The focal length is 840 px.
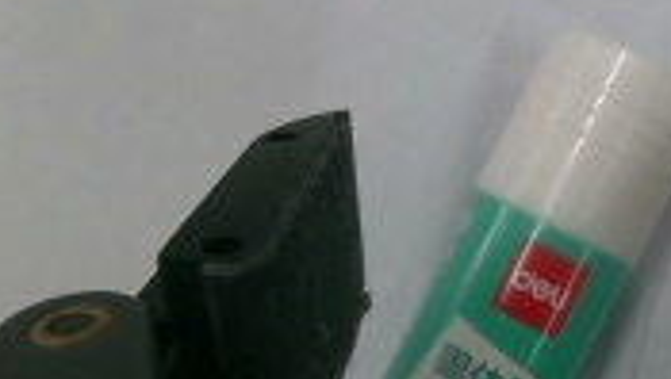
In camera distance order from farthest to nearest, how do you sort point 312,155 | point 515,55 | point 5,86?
point 5,86
point 515,55
point 312,155

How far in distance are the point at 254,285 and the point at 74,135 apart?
87 millimetres

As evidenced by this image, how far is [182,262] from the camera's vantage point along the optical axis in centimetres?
8.0

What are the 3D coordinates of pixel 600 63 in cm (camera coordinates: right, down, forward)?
(3.5, -1.7, 10.7)

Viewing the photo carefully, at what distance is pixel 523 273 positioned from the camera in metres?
0.106

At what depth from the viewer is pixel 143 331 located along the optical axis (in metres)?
0.078

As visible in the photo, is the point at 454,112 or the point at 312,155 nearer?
the point at 312,155

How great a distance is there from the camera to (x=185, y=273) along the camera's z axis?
3.14 inches

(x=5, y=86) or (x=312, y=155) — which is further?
(x=5, y=86)

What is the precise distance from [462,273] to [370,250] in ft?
0.096

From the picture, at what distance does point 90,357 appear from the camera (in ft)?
0.247

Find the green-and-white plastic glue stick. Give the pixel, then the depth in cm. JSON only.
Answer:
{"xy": [488, 373], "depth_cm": 10.7}

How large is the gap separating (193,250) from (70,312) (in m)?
0.012

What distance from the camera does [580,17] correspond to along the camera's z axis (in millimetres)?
130

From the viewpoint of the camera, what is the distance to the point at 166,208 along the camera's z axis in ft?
0.490

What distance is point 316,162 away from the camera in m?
0.096

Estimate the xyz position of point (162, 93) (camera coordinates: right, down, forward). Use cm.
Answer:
(-2.8, -1.6, 15.1)

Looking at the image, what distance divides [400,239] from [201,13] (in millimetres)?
51
